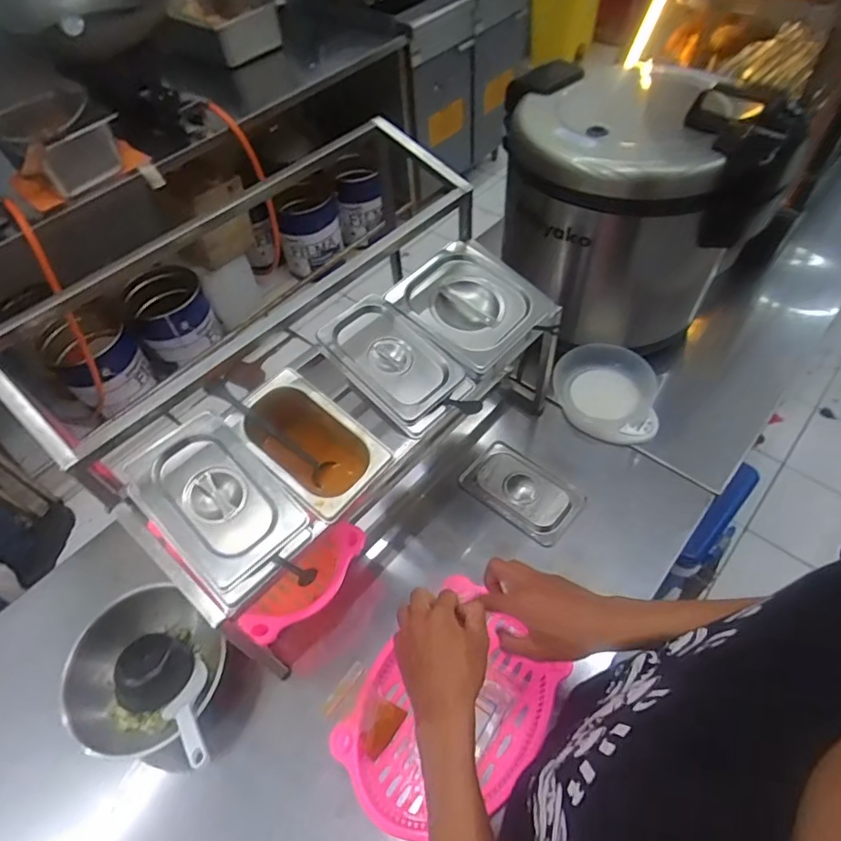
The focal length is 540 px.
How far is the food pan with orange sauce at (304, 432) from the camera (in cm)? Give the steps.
Edges: (256, 388), (362, 493)
Physical span ≈ 18.0 cm
Span in the image = √((362 - 256)² + (493 - 388)²) = 149 px
Depth = focal length · physical span / span in the image = 540 · 18.0 / 149 = 65.2 cm
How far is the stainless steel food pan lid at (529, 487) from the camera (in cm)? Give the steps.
Edges: (476, 459), (569, 525)
Physical span ≈ 17.7 cm
Span in the image = √((569 - 476)² + (525 - 459)²) = 114 px
Depth = focal length · physical span / span in the image = 540 · 17.7 / 114 = 83.8 cm
